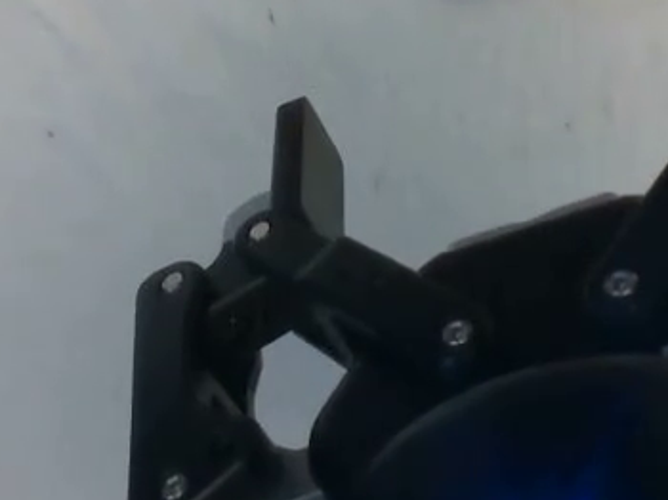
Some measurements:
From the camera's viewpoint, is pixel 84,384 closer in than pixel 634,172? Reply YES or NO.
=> NO.
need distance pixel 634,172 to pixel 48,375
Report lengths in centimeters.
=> 29.9
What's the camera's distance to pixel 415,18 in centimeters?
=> 43.9
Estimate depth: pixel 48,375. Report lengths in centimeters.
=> 57.9
